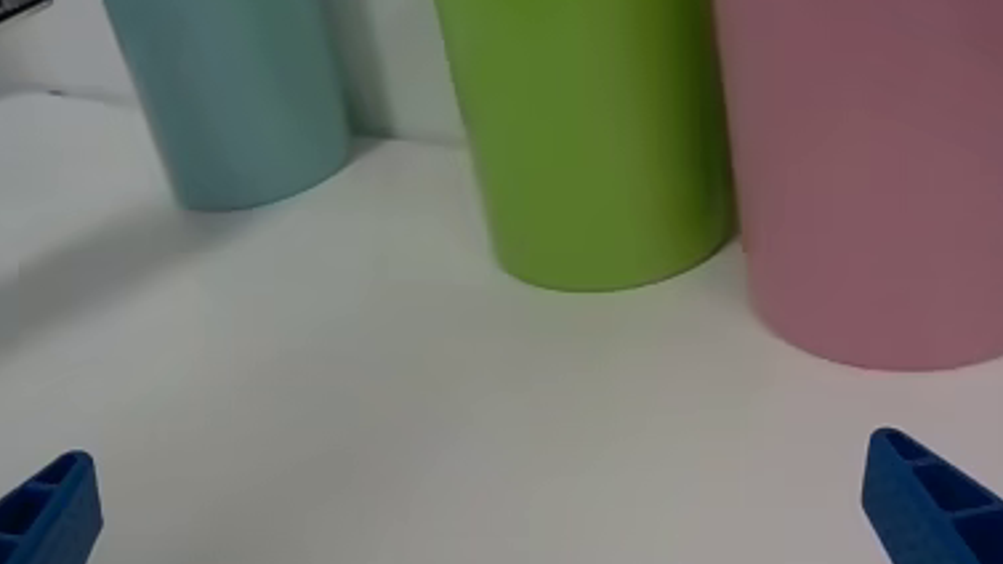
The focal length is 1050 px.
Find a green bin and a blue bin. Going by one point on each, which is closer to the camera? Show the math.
Green bin: at (578, 27), depth ≈ 50.0 cm
Blue bin: at (219, 17), depth ≈ 69.7 cm
Compare the depths: 50.0 < 69.7
Answer: green bin
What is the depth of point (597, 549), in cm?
42.0
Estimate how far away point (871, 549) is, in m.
0.395
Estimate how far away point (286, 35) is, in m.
0.738
